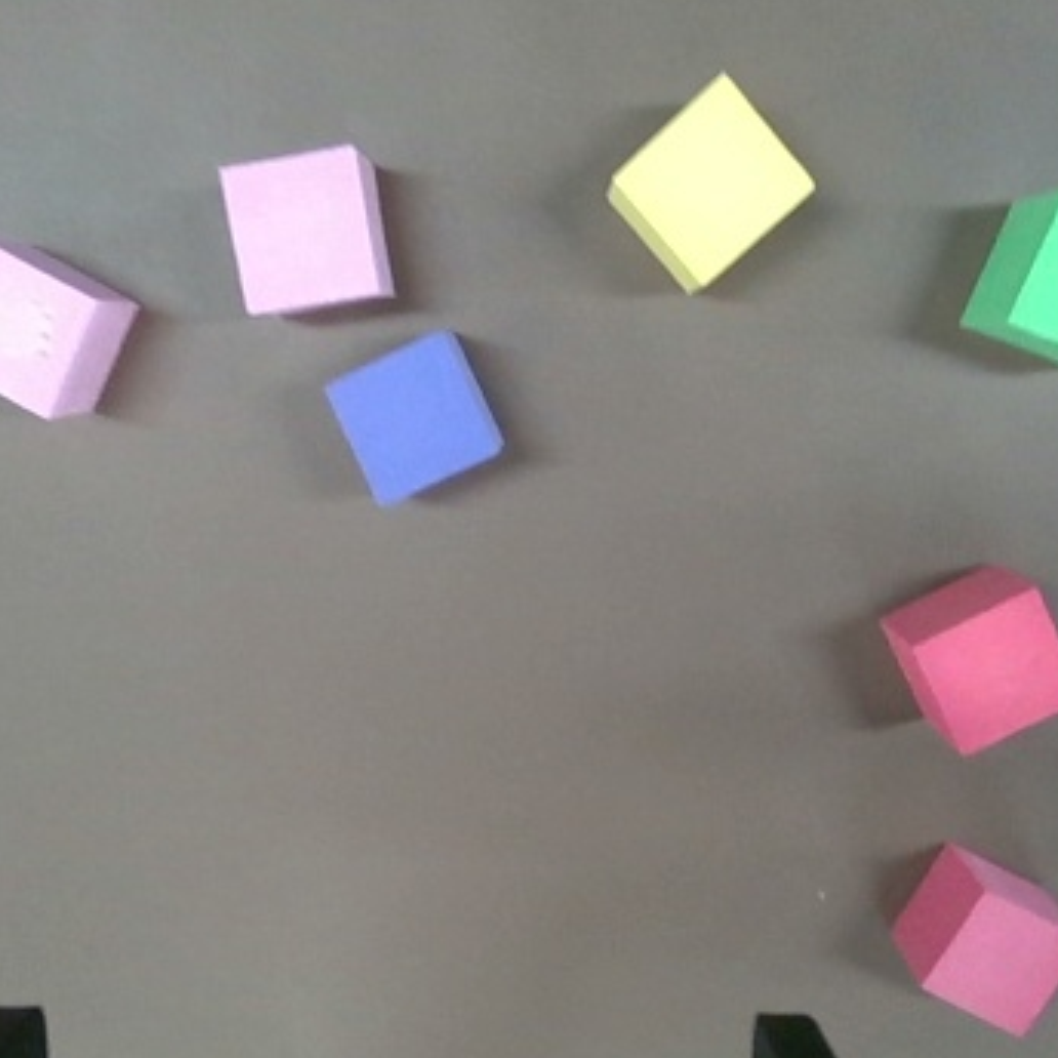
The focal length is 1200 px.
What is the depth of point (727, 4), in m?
0.55
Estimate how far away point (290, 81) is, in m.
0.56
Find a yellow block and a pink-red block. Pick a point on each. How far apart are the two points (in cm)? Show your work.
Yellow block: at (715, 179), depth ≈ 50.7 cm
Pink-red block: at (988, 942), depth ≈ 58.0 cm
Difference in the image plane ≈ 37.6 cm
Depth difference = 58.0 - 50.7 = 7.3 cm
Straight-line distance = √(difference in the image plane² + depth difference²) = √(37.6² + 7.3²) = 38.3 cm
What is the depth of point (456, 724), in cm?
63.3
